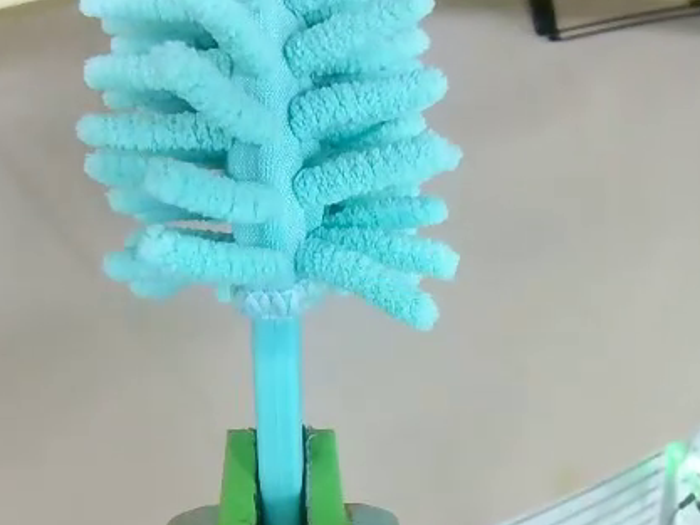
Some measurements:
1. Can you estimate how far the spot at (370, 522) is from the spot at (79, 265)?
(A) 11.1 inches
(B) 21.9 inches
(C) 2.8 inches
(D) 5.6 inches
A
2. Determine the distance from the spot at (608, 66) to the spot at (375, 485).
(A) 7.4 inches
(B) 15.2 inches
B
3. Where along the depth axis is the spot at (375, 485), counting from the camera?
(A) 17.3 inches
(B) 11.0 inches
A
